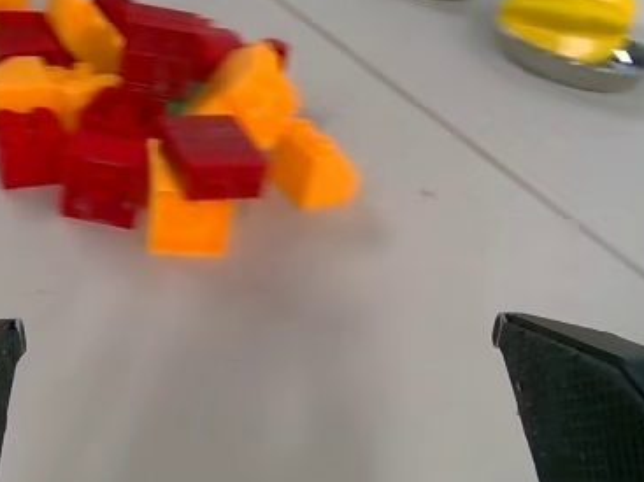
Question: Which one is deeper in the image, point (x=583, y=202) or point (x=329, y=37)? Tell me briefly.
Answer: Of point (x=329, y=37) and point (x=583, y=202), the one sitting further away is point (x=329, y=37).

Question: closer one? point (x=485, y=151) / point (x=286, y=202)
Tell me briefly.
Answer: Depth-wise, of point (x=485, y=151) and point (x=286, y=202), the nearer is point (x=286, y=202).

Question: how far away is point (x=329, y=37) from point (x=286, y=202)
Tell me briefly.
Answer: The actual distance between point (x=286, y=202) and point (x=329, y=37) is close to 228 millimetres.

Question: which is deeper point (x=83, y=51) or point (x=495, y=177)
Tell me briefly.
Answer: From the camera's viewpoint, the farther of point (x=83, y=51) and point (x=495, y=177) is point (x=495, y=177).

